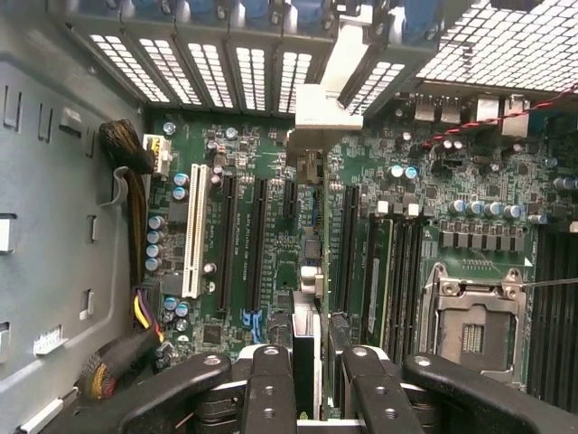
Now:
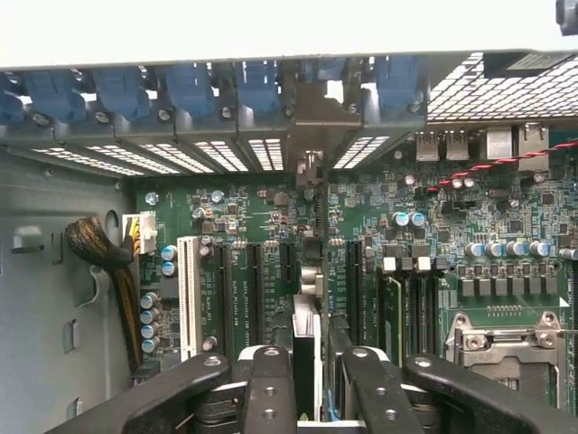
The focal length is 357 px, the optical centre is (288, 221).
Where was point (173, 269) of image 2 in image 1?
[184, 194]
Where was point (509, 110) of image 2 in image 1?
[500, 75]
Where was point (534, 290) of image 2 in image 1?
[504, 247]
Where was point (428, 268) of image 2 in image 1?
[416, 214]
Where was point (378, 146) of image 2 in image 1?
[391, 82]
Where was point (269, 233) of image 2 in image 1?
[275, 172]
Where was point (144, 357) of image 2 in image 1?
[146, 276]
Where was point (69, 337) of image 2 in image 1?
[89, 230]
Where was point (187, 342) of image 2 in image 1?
[190, 261]
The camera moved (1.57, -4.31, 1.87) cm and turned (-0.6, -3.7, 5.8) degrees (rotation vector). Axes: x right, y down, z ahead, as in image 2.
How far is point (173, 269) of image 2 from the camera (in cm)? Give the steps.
Match in image 1: (184, 194)
Lens distortion: small
Corrected for the turn = (184, 194) rotated by (0.6, 3.7, -5.8) degrees = (206, 200)
Disparity in y = 200 - 269 = -69 px
Pixels from centre = 200 - 221 = -21 px
Depth = (focal length * move down - pixels from centre * move ahead) / disparity = (357 * (-4.31) - (-21) * 1.87) / (-69) = (-1538.67 - (-39.27)) / (-69) = -1499.4 / (-69) = 21.7 cm
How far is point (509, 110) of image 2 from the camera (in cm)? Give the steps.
Match in image 1: (500, 75)
Lens distortion: small
Corrected for the turn = (500, 75) rotated by (0.6, 3.7, -5.8) degrees = (516, 42)
Disparity in y = 42 - 110 = -68 px
Pixels from centre = 42 - 221 = -179 px
Depth = (focal length * move down - pixels from centre * move ahead) / disparity = (357 * (-4.31) - (-179) * 1.87) / (-68) = (-1538.67 - (-334.73)) / (-68) = -1203.94 / (-68) = 17.7 cm
